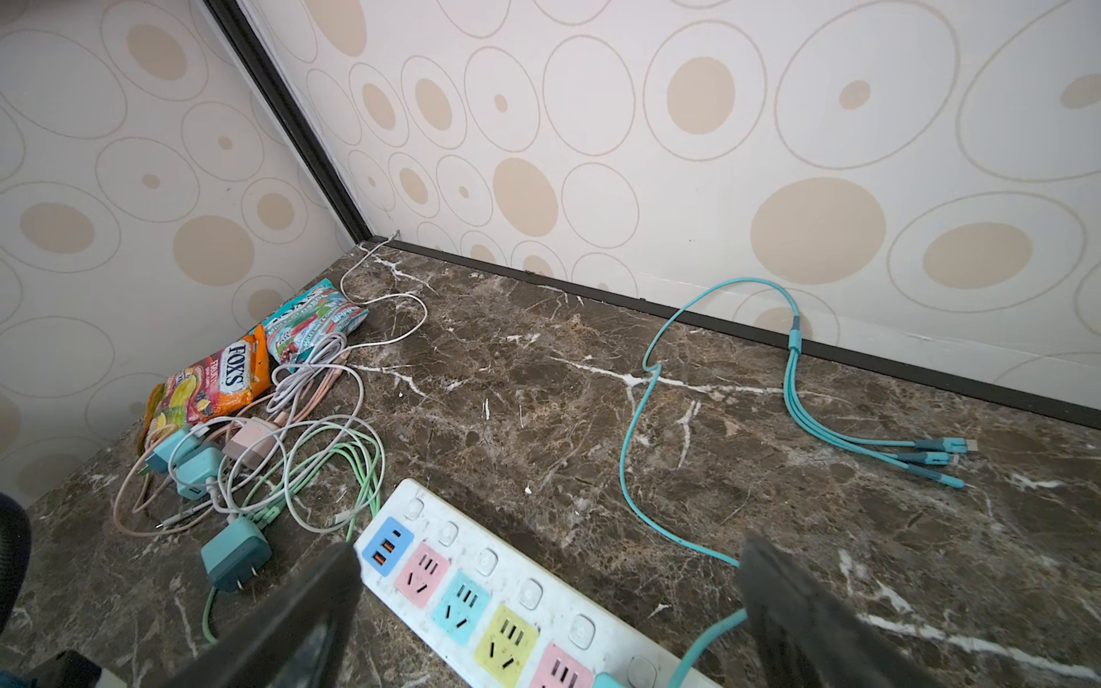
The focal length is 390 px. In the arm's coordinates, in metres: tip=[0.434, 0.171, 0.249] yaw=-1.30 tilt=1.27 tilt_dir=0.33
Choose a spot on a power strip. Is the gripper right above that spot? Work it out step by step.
Power strip: pixel (488, 562)
Where the gripper would land: (616, 683)
Offset right in the image ≈ -0.086 m
Offset up in the image ≈ 0.067 m
Image right, in the arm's axes = (cos(yaw), sin(yaw)) = (cos(-1.30), sin(-1.30)) = (0.267, -0.964)
Image up, in the arm's axes = (-sin(yaw), cos(yaw)) = (0.964, 0.267)
Move = offset right × image right + offset up × image up = -0.086 × (0.267, -0.964) + 0.067 × (0.964, 0.267) = (0.042, 0.101) m
Target = tip + move = (0.434, 0.171) + (0.042, 0.101) = (0.476, 0.272) m
Length of the move = √(0.042² + 0.101²) = 0.109 m
Lined up (within 0.02 m)? 0.109 ≥ 0.02, so no
